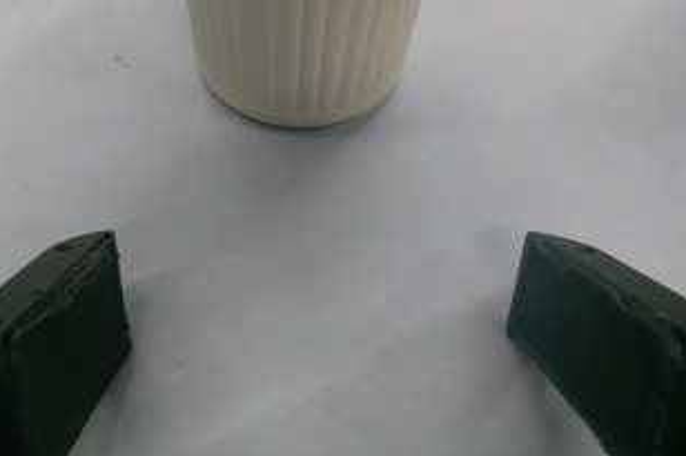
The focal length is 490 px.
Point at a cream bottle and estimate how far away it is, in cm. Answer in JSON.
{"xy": [306, 61], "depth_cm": 10.5}
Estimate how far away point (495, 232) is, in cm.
11.3
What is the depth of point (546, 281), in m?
0.083
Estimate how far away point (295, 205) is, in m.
0.115
